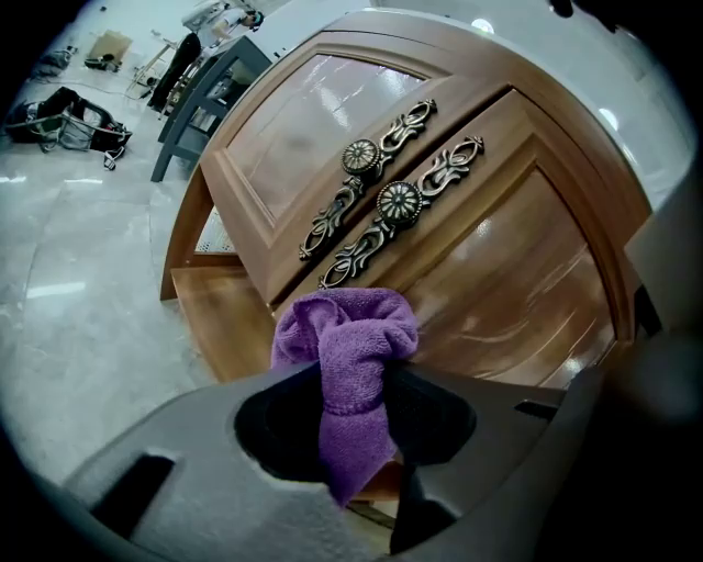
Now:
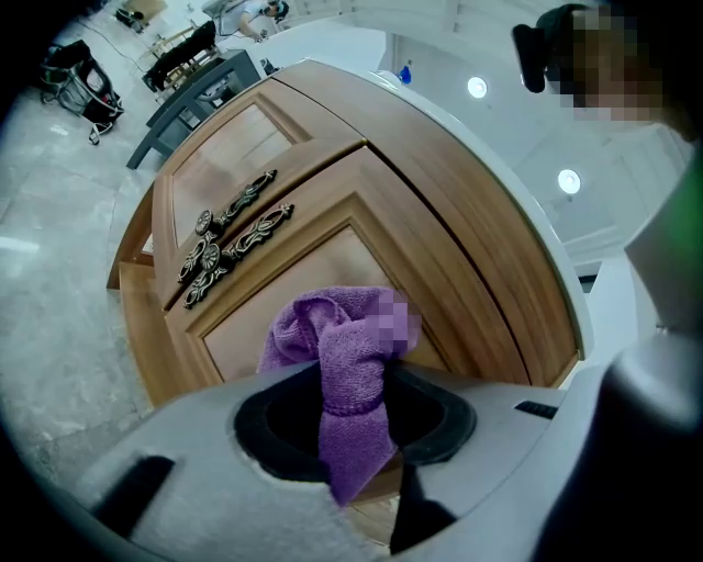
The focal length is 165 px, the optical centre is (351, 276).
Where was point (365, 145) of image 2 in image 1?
[513, 88]
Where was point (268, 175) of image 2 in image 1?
[429, 103]
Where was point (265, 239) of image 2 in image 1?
[461, 178]
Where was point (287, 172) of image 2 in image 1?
[449, 104]
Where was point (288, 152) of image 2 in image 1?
[429, 84]
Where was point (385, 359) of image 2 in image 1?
on the gripper
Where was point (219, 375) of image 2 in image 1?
hidden
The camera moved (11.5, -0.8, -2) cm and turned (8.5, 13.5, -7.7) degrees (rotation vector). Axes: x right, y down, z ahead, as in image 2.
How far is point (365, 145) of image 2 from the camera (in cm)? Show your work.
Match in image 1: (513, 88)
Lens distortion: too large to triangulate
Estimated depth: about 11.8 cm
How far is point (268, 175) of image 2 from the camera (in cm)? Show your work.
Match in image 1: (429, 103)
Lens distortion: too large to triangulate
Estimated depth: about 12.0 cm
